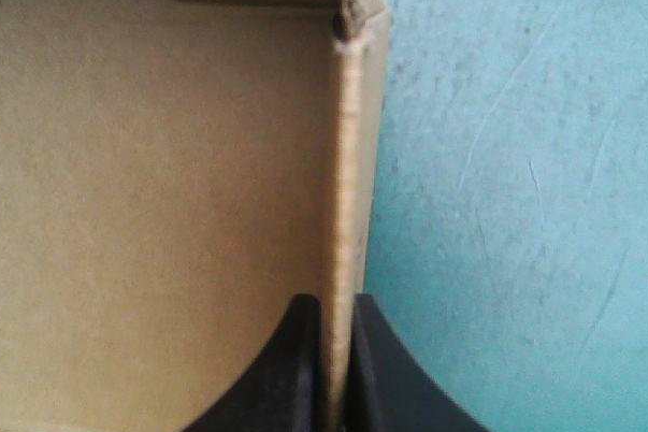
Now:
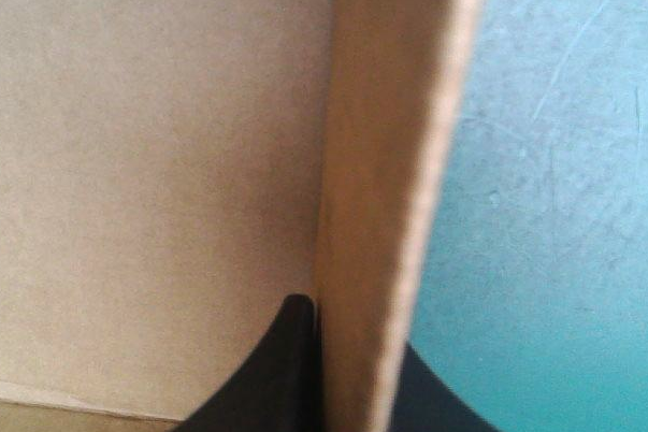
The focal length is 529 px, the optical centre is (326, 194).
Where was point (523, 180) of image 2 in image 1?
[461, 235]
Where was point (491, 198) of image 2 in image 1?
[439, 251]
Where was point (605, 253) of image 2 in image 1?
[534, 290]
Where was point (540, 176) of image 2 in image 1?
[472, 232]
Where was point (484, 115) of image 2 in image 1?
[424, 188]
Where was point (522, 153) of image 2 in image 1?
[456, 214]
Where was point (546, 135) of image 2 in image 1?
[471, 200]
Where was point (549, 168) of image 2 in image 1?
[478, 225]
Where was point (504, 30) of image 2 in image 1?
[429, 128]
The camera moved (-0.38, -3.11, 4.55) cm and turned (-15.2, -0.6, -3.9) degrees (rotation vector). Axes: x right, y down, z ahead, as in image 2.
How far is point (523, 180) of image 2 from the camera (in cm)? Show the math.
In image 1: (461, 235)
Lens distortion: small
Corrected for the turn = (461, 235) rotated by (15.2, 0.6, 3.9) degrees = (470, 103)
Disparity in y = 103 − 180 = -77 px
Pixels from centre = 103 − 194 = -91 px
Depth = (focal length × move down − pixels from centre × move ahead) ÷ disparity = (529 × (-3.11) − (-91) × 4.55) ÷ (-77) = (-1645.19 − (-414.05)) ÷ (-77) = -1231.14 ÷ (-77) = 16.0 cm
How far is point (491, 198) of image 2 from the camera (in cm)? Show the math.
In image 1: (439, 251)
Lens distortion: small
Corrected for the turn = (439, 251) rotated by (15.2, 0.6, 3.9) degrees = (446, 118)
Disparity in y = 118 − 198 = -80 px
Pixels from centre = 118 − 194 = -76 px
Depth = (focal length × move down − pixels from centre × move ahead) ÷ disparity = (529 × (-3.11) − (-76) × 4.55) ÷ (-80) = (-1645.19 − (-345.8)) ÷ (-80) = -1299.39 ÷ (-80) = 16.2 cm
